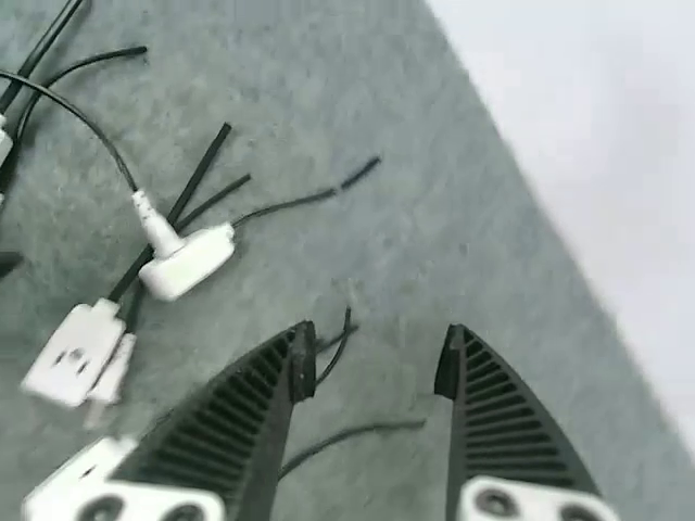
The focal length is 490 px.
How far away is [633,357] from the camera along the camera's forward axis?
48.3cm

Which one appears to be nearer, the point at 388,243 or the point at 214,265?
the point at 214,265

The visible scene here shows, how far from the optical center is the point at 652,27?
0.30 m

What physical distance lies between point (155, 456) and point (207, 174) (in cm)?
25.5

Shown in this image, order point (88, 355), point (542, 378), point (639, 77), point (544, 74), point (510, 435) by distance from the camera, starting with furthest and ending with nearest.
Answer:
point (542, 378)
point (544, 74)
point (639, 77)
point (88, 355)
point (510, 435)

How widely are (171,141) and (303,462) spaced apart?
22.5 cm

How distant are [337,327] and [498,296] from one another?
15.1 centimetres

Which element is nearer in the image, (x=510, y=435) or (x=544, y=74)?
(x=510, y=435)

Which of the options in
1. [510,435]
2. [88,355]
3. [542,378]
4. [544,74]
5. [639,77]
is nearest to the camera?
[510,435]

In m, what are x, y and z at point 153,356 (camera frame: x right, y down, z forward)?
(-0.122, 0.057, 0.293)

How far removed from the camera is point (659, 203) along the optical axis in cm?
36.9

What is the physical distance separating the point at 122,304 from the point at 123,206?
0.06 meters

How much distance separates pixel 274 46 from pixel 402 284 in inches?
7.63

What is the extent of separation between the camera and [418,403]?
37.1cm

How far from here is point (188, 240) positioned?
289mm

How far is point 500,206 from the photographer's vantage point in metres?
0.42

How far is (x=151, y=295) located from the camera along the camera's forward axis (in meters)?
0.29

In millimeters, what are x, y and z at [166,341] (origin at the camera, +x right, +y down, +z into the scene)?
(-116, 48, 296)

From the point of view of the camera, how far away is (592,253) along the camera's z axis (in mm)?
444

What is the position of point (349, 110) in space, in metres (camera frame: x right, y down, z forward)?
(-0.007, -0.113, 0.365)

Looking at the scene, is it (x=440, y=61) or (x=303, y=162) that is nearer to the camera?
(x=303, y=162)

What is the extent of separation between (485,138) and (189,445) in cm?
38.8

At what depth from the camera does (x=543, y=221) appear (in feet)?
1.46
